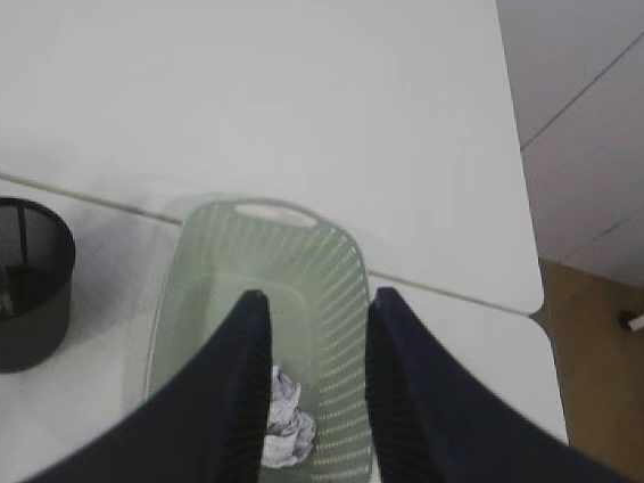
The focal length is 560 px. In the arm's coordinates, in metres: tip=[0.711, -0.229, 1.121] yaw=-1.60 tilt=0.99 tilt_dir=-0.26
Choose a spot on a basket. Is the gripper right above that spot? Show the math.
Basket: pixel (337, 278)
Spot straight below the gripper: (143, 456)
Gap right in the image ≈ 0.135 m
Gap up in the image ≈ 0.134 m
Image right, in the arm's axes = (cos(yaw), sin(yaw)) = (cos(-1.60), sin(-1.60)) = (-0.029, -1.000)
Image up, in the arm's axes = (-sin(yaw), cos(yaw)) = (1.000, -0.029)
Move = gap right × image right + gap up × image up = 0.135 × (-0.029, -1.000) + 0.134 × (1.000, -0.029) = (0.130, -0.139) m
Goal = tip + move = (0.711, -0.229) + (0.130, -0.139) = (0.841, -0.368) m
Distance to move = √(0.130² + (-0.139)²) = 0.190 m
Lined up (within 0.02 m)? 0.190 ≥ 0.02, so no
